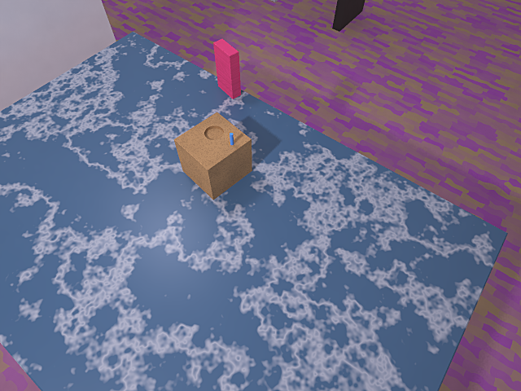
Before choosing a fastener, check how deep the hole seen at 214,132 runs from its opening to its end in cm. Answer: 0.5
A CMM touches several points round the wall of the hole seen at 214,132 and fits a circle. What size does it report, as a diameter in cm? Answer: 2.8
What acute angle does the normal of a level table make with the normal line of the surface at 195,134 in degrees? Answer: 0
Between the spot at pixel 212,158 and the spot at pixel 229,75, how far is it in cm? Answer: 21.0
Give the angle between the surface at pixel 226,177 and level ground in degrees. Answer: 90
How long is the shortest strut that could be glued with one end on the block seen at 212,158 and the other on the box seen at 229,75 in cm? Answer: 11.3
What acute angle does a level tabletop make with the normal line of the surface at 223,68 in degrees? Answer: 0
